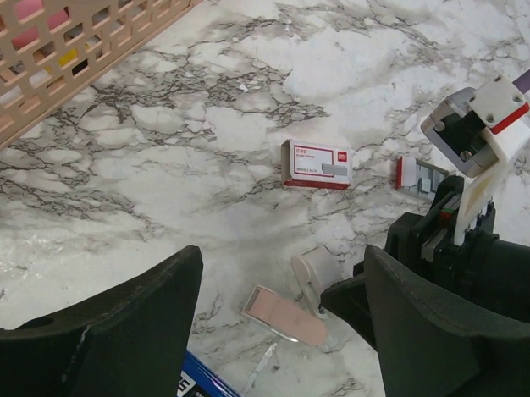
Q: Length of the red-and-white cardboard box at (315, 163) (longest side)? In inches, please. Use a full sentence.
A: The overall length of the red-and-white cardboard box at (315, 163) works out to 2.7 in.
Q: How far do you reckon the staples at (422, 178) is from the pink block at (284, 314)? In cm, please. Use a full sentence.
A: In the real scene, the staples at (422, 178) and the pink block at (284, 314) are separated by 22.3 cm, point to point.
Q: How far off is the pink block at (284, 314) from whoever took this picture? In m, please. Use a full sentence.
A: The depth of the pink block at (284, 314) is 0.286 m.
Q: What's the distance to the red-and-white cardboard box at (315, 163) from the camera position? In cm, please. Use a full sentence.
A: The distance between the lens and the red-and-white cardboard box at (315, 163) is 34.1 cm.
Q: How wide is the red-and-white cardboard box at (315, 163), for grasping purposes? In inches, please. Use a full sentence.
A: The width across the red-and-white cardboard box at (315, 163) works out to 1.6 in.
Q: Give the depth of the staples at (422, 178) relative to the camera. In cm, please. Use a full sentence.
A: The distance between the lens and the staples at (422, 178) is 40.7 cm.
